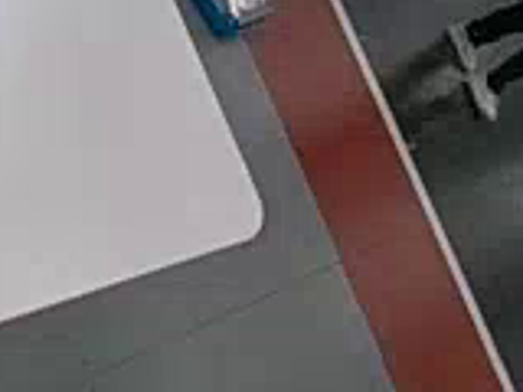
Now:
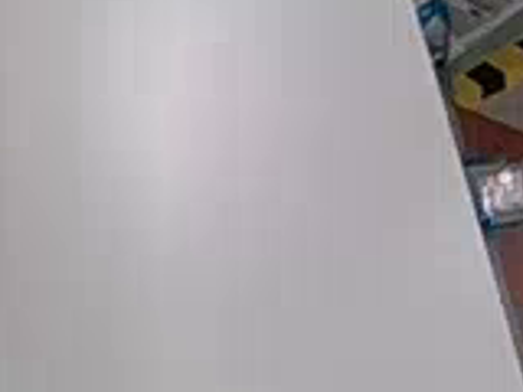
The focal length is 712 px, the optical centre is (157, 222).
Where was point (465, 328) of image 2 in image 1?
[191, 127]
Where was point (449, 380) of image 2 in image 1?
[183, 170]
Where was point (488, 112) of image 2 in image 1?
out of view
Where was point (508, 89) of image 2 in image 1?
out of view
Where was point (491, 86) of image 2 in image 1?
out of view
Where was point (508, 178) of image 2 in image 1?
out of view
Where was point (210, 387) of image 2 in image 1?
out of view
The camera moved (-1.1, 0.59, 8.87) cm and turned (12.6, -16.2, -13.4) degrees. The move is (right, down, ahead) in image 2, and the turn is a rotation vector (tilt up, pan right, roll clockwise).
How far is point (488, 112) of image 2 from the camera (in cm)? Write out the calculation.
In image 1: out of view, so can't triangulate
Depth: about 249.1 cm
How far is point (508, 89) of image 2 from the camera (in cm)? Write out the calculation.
In image 1: out of view, so can't triangulate
Depth: about 235.6 cm
